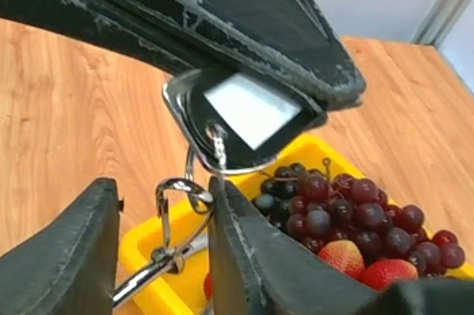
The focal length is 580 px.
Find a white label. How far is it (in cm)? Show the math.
Position in the image: (253, 107)
Edge pixels: (228, 80), (277, 129)
Apparent size = sqrt((277 - 228)^2 + (129 - 80)^2) = 69 px
Actual size: about 1.4 cm
Distance = focal length * actual size / apparent size = 580 * 1.4 / 69 = 11.8 cm
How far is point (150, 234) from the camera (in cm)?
43.1
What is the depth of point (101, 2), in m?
0.122
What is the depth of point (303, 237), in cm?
45.9
